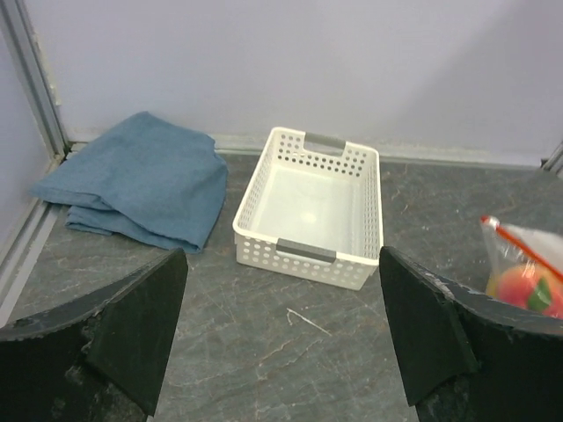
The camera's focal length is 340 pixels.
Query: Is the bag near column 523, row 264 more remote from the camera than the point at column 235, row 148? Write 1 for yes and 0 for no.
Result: 0
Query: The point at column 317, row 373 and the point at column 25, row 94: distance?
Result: 662 millimetres.
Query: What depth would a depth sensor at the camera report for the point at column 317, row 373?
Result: 418 millimetres.
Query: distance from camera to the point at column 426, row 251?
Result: 597 millimetres.
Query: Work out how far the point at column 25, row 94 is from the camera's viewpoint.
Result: 595 millimetres.
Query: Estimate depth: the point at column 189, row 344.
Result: 420 millimetres.
